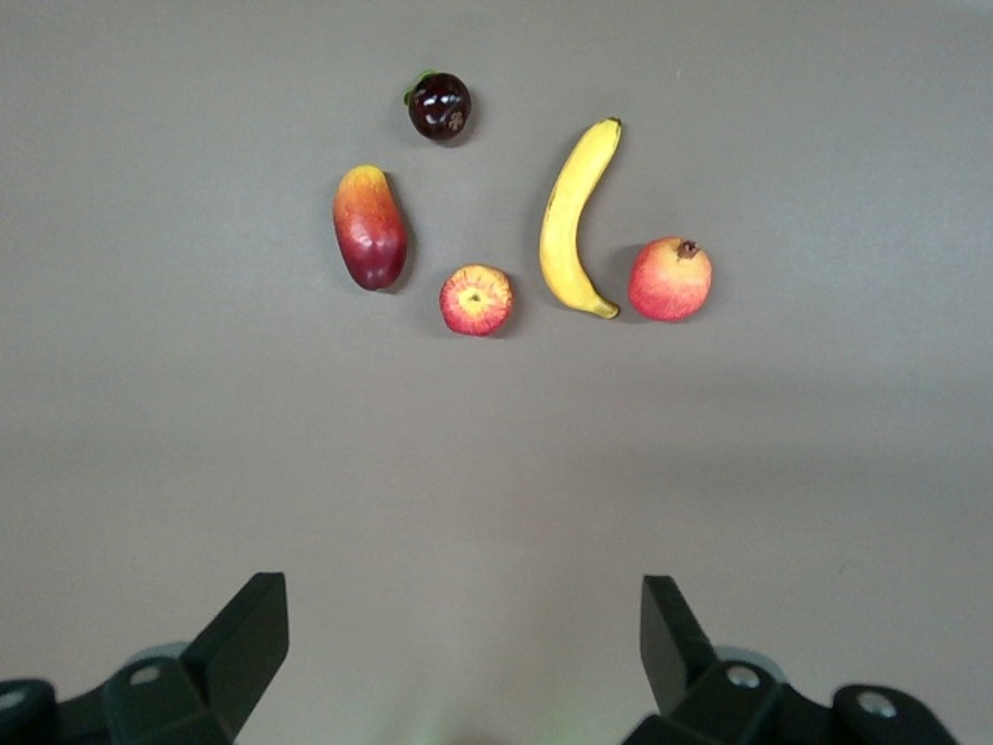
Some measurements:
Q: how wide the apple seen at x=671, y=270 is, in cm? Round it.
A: 7
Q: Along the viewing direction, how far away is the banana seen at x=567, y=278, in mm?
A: 587
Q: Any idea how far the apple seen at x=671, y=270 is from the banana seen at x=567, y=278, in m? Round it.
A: 0.10
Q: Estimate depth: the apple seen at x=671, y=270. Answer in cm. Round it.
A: 54
